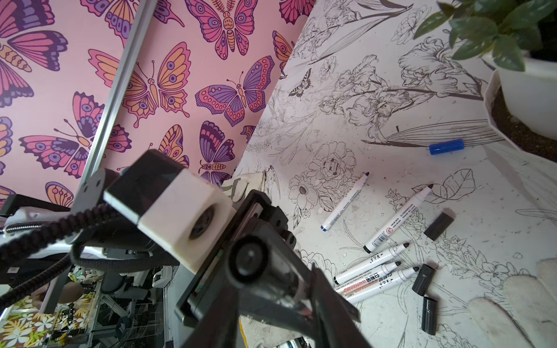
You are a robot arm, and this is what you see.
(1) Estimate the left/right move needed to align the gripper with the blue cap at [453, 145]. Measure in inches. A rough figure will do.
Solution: 9 in right, more or less.
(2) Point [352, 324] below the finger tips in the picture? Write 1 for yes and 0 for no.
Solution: 1.
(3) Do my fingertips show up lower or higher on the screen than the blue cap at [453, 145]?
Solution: The fingertips are lower in the frame.
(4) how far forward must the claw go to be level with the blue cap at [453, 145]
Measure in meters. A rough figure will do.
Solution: About 0.17 m, forward only.
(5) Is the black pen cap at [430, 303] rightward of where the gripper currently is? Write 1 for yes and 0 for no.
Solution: 1
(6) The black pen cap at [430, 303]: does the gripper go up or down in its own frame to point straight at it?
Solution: Move the gripper down.
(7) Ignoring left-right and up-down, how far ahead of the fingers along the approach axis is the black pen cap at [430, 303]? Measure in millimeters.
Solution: 75 mm forward.
